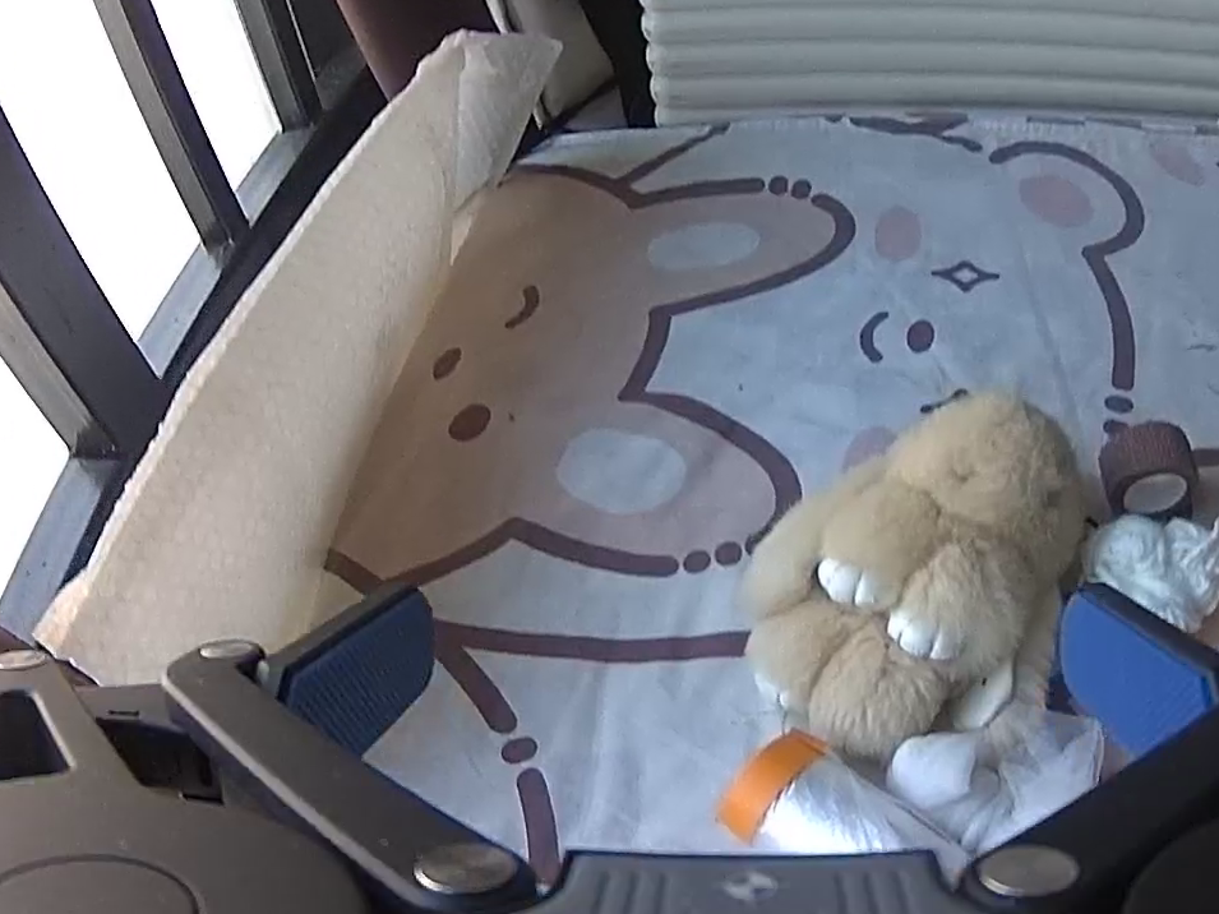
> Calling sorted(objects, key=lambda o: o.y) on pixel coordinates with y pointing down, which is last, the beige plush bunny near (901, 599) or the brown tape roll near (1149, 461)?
the beige plush bunny
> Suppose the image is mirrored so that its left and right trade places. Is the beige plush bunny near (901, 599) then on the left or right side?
left
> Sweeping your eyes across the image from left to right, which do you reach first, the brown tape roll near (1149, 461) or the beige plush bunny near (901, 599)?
the beige plush bunny
